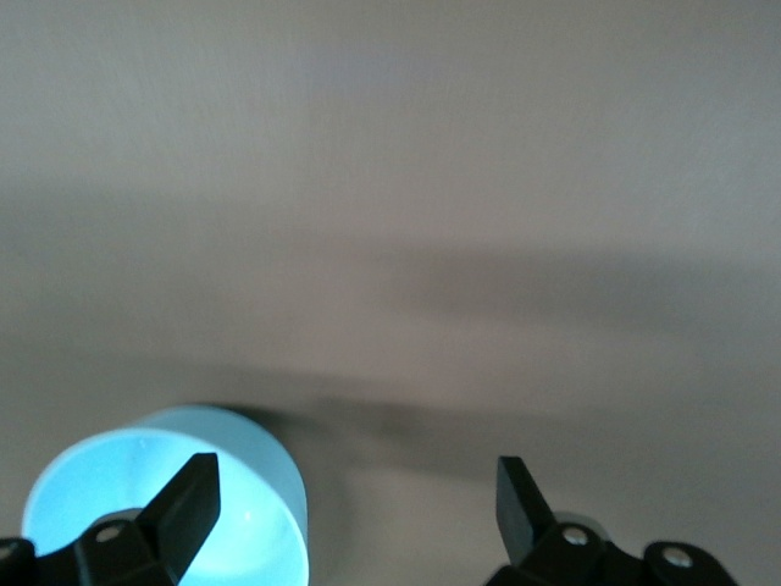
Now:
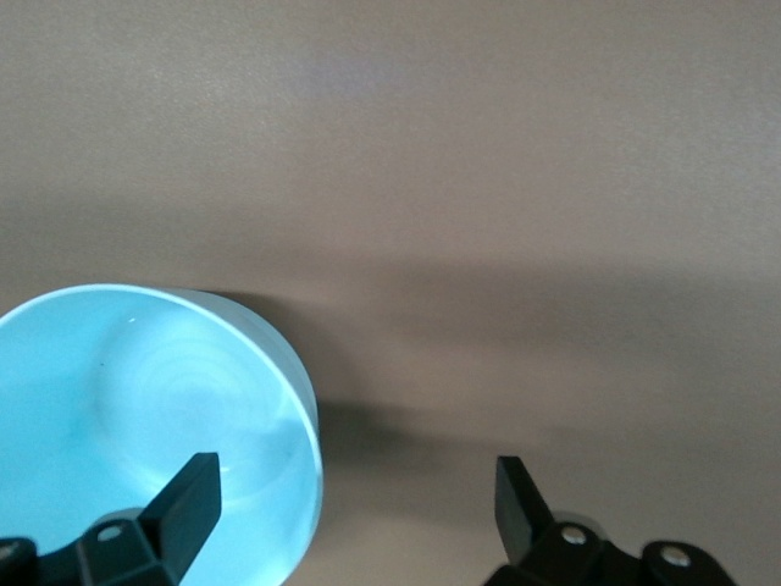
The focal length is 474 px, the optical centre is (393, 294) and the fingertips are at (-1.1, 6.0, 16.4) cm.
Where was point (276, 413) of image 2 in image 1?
[271, 499]
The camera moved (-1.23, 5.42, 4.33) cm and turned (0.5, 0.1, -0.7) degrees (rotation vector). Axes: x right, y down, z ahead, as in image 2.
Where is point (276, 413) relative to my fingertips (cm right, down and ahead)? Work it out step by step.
Match in image 1: (271, 499)
Lens distortion: small
Corrected for the turn = (271, 499) rotated by (-0.5, -0.1, 0.7) degrees = (267, 503)
Shift in y = 503 - 413 = 90 px
Pixels from centre = 503 - 294 = 209 px
Depth = (focal length * move down - pixels from centre * move ahead) / shift = (474 * 5.42 - 209 * 4.33) / 90 = (2569.08 - 904.97) / 90 = 1664.11 / 90 = 18.5 cm
Right of the camera = (x - centre x) * depth / focal length = (276 - 393) * 18.5 / 474 = -4.6 cm
Down from the camera = (y - centre y) * depth / focal length = (413 - 294) * 18.5 / 474 = 4.6 cm
Offset = (right, down, depth) - fingertips = (-4.6, 4.6, 18.5) - (-1.1, 6.0, 16.4) = (-3.5, -1.4, 2.1) cm
If I closed now, would that point be between the fingertips? no
